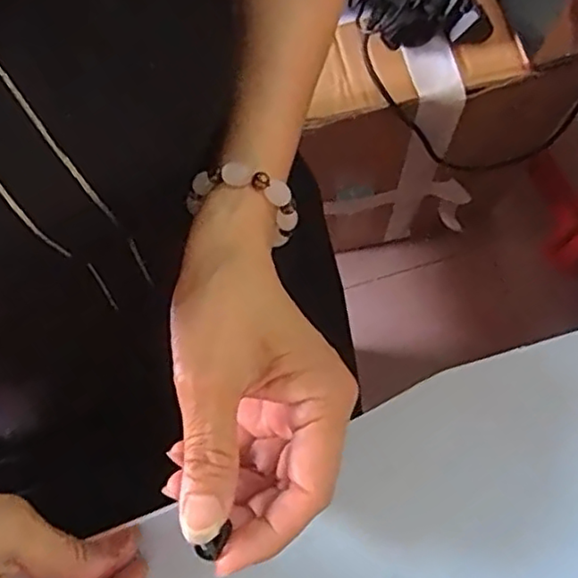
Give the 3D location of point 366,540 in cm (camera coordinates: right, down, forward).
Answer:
(3.3, 10.7, 28.5)

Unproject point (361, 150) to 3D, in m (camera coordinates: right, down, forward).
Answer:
(0.076, -0.147, 0.677)

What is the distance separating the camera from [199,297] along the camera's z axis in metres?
0.26

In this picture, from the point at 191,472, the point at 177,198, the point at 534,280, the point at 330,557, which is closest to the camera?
the point at 191,472

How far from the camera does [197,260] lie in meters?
0.27

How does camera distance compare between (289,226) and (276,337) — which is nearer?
(276,337)

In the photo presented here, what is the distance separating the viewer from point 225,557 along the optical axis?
0.24 metres

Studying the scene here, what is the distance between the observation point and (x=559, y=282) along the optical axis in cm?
97.9

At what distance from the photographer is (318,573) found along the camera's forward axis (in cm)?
28.6

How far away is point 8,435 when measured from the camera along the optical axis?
45.3 cm

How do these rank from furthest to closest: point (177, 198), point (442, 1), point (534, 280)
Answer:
1. point (534, 280)
2. point (442, 1)
3. point (177, 198)

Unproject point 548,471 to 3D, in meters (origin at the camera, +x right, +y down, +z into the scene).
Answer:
(0.111, 0.077, 0.285)

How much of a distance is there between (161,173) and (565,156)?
75.8 cm

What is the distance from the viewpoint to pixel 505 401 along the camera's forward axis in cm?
29.1

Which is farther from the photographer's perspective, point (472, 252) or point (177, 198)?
point (472, 252)

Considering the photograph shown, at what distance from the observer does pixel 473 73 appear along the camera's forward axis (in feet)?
1.98

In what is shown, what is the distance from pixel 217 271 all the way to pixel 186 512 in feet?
0.30

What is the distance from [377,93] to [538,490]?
1.337ft

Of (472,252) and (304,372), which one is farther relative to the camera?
(472,252)

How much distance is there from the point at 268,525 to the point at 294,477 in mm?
20

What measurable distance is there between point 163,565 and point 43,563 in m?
0.05

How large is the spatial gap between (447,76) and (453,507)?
43.1 cm

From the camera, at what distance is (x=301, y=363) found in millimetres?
254
